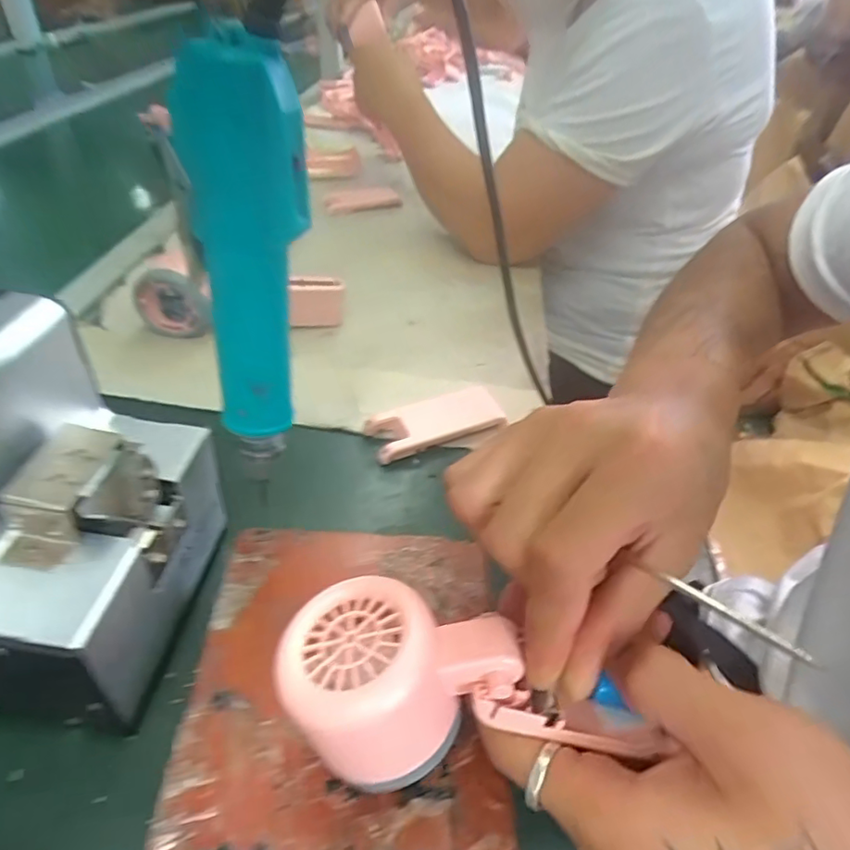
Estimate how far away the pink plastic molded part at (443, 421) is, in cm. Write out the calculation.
Endpoints: (378, 454), (504, 411)
Real span ~ 10.1 cm
Span in the image = sqrt((504 - 378)**2 + (454 - 411)**2) = 133 px
Focal length ~ 560 px
Distance from the camera = focal length * real span / span in the image = 560 * 10.1 / 133 = 42.5 cm
